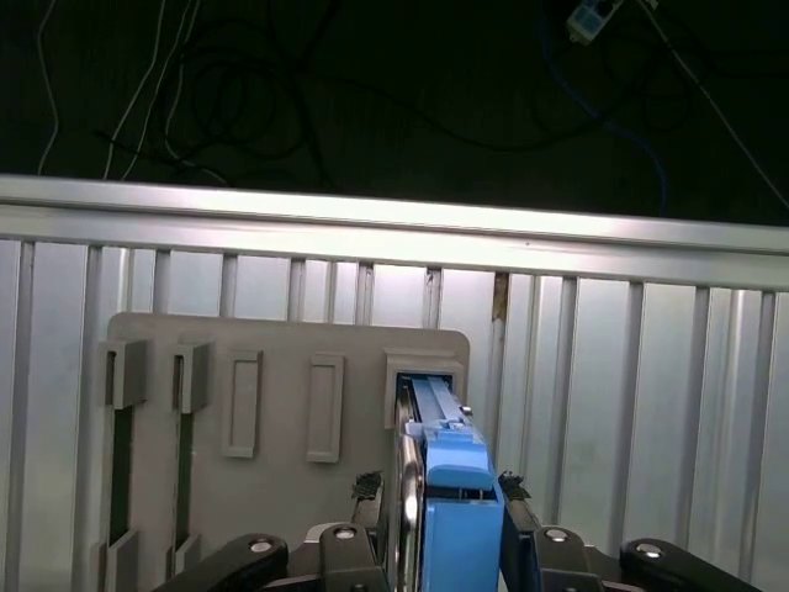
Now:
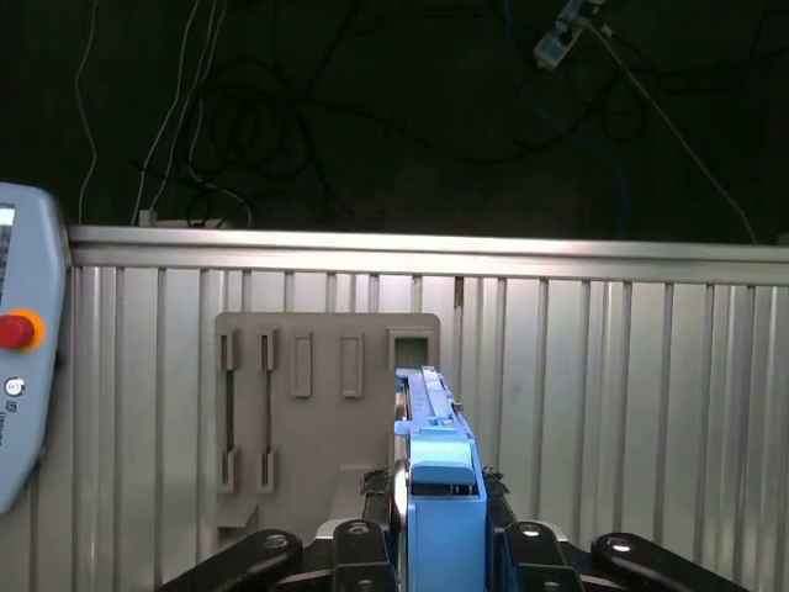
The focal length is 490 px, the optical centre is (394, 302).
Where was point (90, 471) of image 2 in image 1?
out of view
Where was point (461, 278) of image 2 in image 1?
[505, 274]
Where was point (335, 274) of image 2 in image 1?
[305, 261]
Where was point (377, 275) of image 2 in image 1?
[371, 265]
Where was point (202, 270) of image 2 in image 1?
[93, 247]
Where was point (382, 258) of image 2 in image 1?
[380, 238]
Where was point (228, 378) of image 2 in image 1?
[119, 421]
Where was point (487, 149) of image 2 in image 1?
[508, 134]
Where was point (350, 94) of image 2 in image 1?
[353, 64]
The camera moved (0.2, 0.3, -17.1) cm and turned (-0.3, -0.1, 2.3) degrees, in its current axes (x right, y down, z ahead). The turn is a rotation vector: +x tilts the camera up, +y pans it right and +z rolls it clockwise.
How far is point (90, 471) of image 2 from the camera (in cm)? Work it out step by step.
Same point in image 1: out of view, so can't triangulate
Estimated depth ≈ 45.9 cm
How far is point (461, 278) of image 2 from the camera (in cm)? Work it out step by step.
Same point in image 1: (505, 274)
Lens distortion: small
Corrected for the turn = (505, 274) rotated by (0.3, 0.1, -2.3) degrees = (505, 267)
Parallax in x = 505 - 461 = 44 px
Pixels from centre = 505 - 394 = 111 px
Depth = (focal length · move right - pixels from centre · move ahead) / parallax = (490 · 0.2 - 111 · (-17.1)) / 44 = (98 - (-1898.1)) / 44 = 1996.1 / 44 = 45.4 cm
